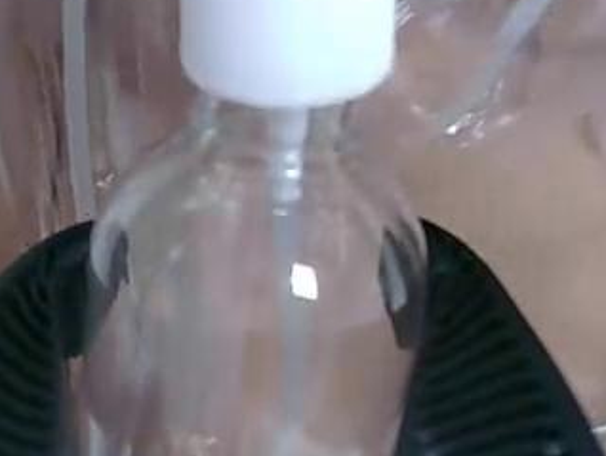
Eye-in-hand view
Measured from the camera, the farther of the spot at pixel (416, 279) and the spot at pixel (530, 245) is the spot at pixel (530, 245).
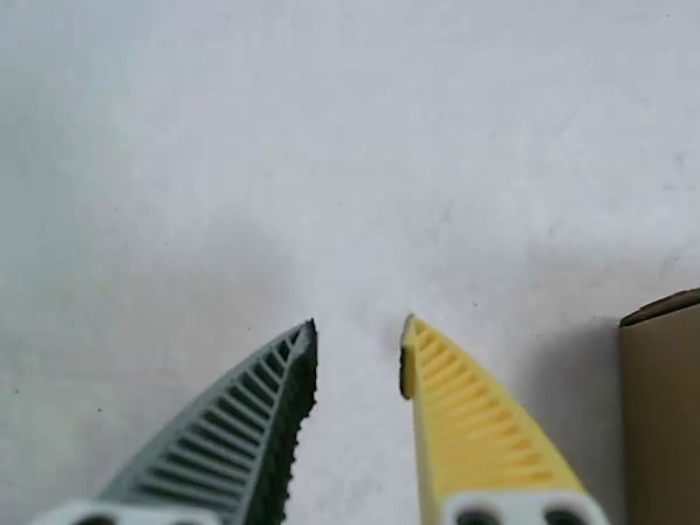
Measured from the camera, the farther of the spot at pixel (589, 216) and the box at (678, 407) is the spot at pixel (589, 216).
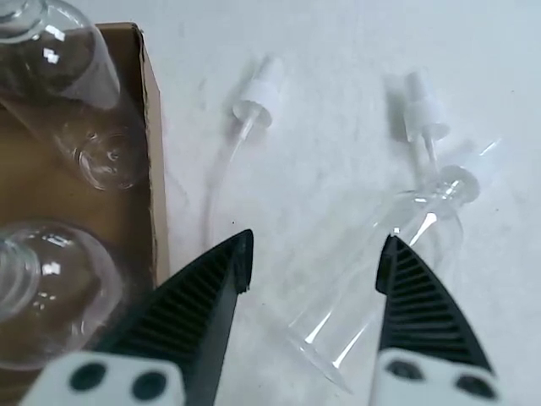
Measured from the camera, the farther of the spot at pixel (32, 37) and the uncapped bottle at (353, 284) is the uncapped bottle at (353, 284).
